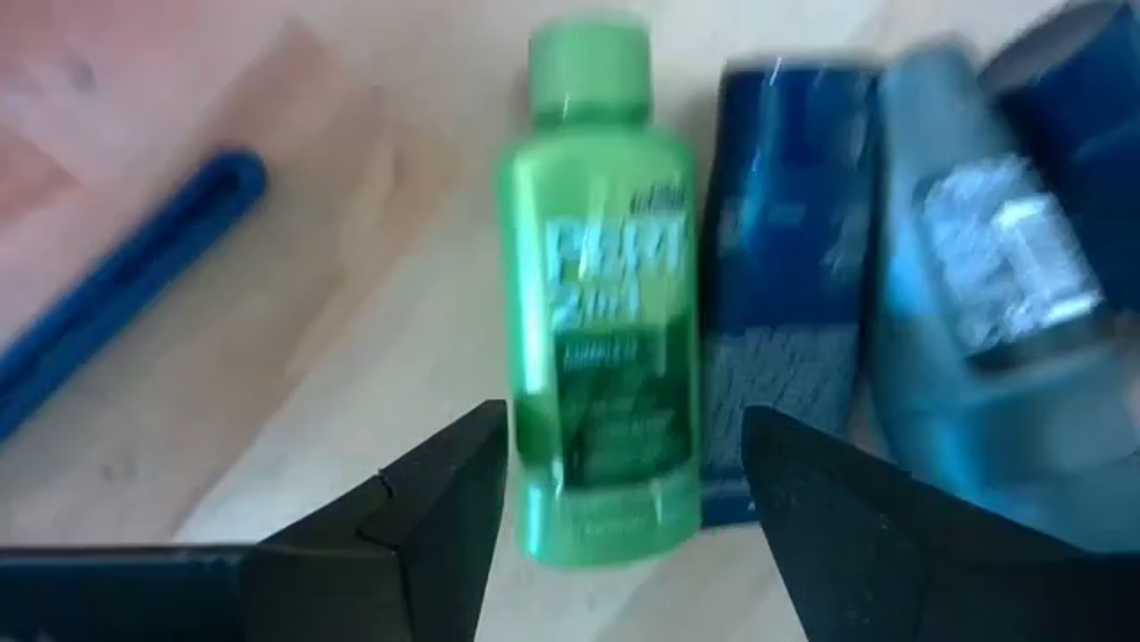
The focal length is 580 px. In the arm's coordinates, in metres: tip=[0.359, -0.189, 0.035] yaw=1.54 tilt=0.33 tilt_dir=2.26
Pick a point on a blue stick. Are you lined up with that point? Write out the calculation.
Blue stick: pixel (123, 284)
Spot straight below the gripper: (628, 427)
Error right in the image ~ -0.089 m
Error up in the image ~ 0.028 m
Image right, in the arm's axes = (cos(yaw), sin(yaw)) = (cos(1.54), sin(1.54)) = (0.031, 1.000)
Image up, in the arm's axes = (-sin(yaw), cos(yaw)) = (-1.000, 0.031)
Move = error right * image right + error up * image up = -0.089 * (0.031, 1.000) + 0.028 * (-1.000, 0.031) = (-0.031, -0.088) m
New position = tip + move = (0.359, -0.189) + (-0.031, -0.088) = (0.328, -0.277) m
Length of the move = sqrt((-0.031)**2 + (-0.088)**2) = 0.093 m
Lined up (within 0.02 m)? 0.093 >= 0.02, so no
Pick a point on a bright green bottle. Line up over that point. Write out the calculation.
Bright green bottle: pixel (597, 305)
Spot straight below the gripper: (628, 427)
Error right in the image ~ -0.008 m
Error up in the image ~ 0.024 m
Image right, in the arm's axes = (cos(yaw), sin(yaw)) = (cos(1.54), sin(1.54)) = (0.031, 1.000)
Image up, in the arm's axes = (-sin(yaw), cos(yaw)) = (-1.000, 0.031)
Move = error right * image right + error up * image up = -0.008 * (0.031, 1.000) + 0.024 * (-1.000, 0.031) = (-0.024, -0.007) m
New position = tip + move = (0.359, -0.189) + (-0.024, -0.007) = (0.335, -0.196) m
Length of the move = sqrt((-0.024)**2 + (-0.007)**2) = 0.025 m
Lined up already (within 0.02 m)? 0.025 >= 0.02, so no
